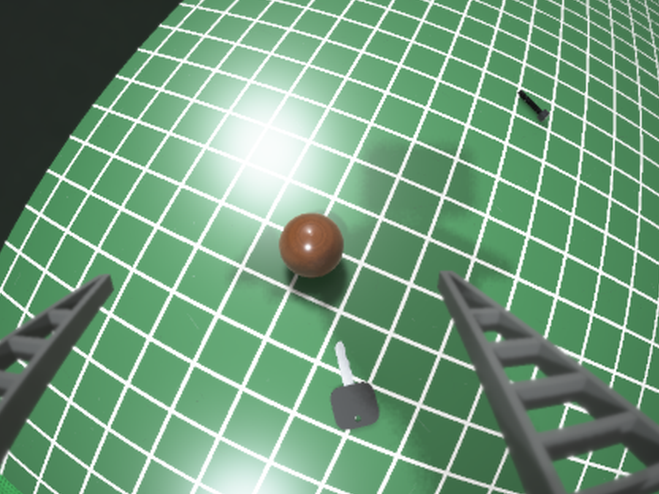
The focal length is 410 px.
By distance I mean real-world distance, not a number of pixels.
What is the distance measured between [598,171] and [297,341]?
0.938 feet

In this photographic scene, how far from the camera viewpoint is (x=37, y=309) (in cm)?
25.2

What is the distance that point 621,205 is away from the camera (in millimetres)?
293

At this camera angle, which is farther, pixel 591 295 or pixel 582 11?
pixel 582 11

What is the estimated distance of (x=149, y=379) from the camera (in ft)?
0.79

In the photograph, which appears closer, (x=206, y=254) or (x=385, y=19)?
(x=206, y=254)

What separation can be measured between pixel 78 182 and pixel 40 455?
211 mm

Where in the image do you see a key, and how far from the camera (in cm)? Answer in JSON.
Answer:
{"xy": [352, 398], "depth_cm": 24.0}

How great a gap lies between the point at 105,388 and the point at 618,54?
58.7 centimetres

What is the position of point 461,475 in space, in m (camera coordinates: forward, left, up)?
(0.228, -0.085, -0.147)

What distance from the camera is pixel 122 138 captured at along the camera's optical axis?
11.71 inches

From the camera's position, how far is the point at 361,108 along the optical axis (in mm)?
310

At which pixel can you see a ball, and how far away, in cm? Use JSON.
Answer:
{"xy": [311, 244], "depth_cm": 23.2}

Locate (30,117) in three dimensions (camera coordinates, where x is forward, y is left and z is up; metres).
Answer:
(0.495, 0.457, 0.198)

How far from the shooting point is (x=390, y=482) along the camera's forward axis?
0.743 ft

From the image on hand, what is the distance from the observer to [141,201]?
280 mm

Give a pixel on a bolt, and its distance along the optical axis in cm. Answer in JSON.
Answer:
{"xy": [534, 106], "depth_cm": 31.0}

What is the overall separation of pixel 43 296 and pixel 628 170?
0.50 m

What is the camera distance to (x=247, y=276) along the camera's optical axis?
0.27 meters
